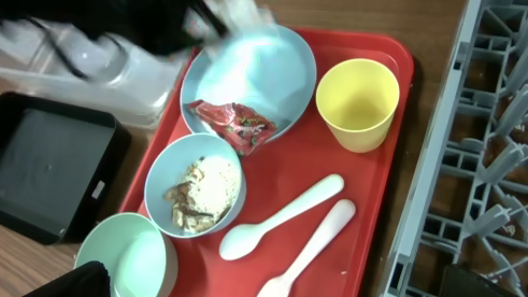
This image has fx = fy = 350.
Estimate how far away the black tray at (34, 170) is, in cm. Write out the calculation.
Actual size ≈ 19.0 cm
Edges: (8, 226), (64, 104)
Size in pixels = √((64 − 8)² + (226 − 104)²) = 134 px
Depth = focal length × actual size / size in pixels = 350 × 19.0 / 134 = 49.6 cm
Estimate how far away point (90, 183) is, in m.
0.437
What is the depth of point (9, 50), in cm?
55.9
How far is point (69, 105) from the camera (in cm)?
50.4
